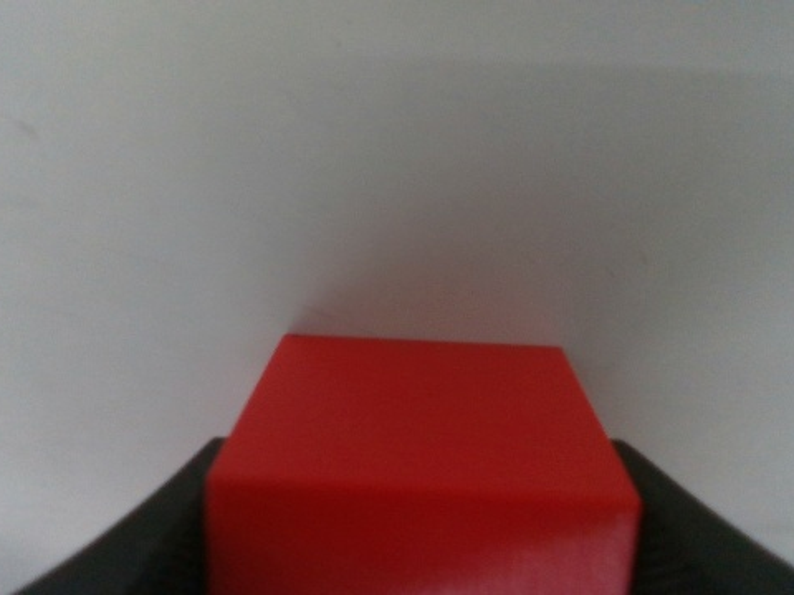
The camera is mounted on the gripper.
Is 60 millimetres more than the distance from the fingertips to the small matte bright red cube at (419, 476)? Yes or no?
yes
